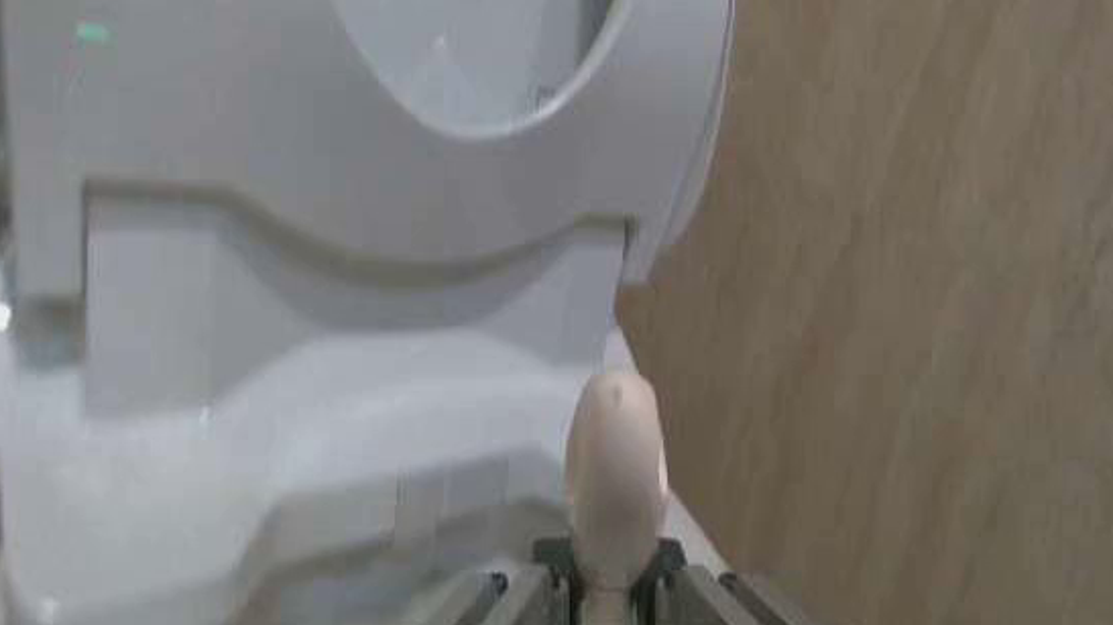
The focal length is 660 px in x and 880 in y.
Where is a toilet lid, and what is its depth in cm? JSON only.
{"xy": [381, 98], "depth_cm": 30.7}
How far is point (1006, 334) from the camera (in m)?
0.579
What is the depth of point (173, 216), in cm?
29.2
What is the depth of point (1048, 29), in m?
0.523
